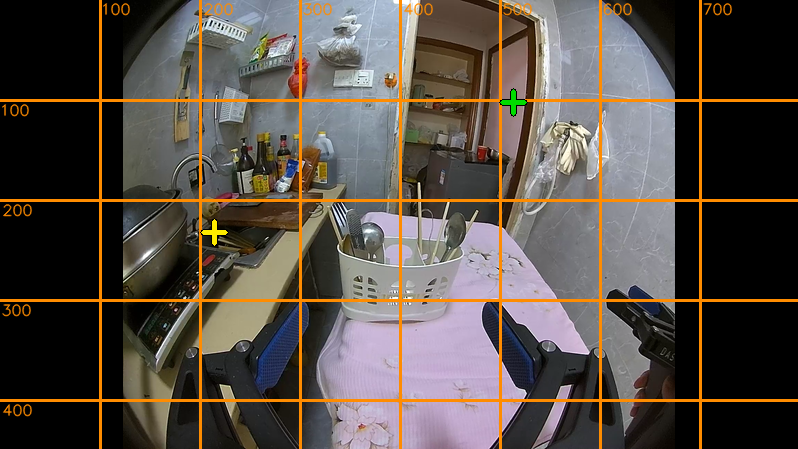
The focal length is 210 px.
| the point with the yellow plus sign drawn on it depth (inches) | 20.8 |
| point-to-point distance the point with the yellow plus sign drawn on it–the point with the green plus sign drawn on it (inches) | 77.3 |
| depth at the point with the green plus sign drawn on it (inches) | 47.0 |
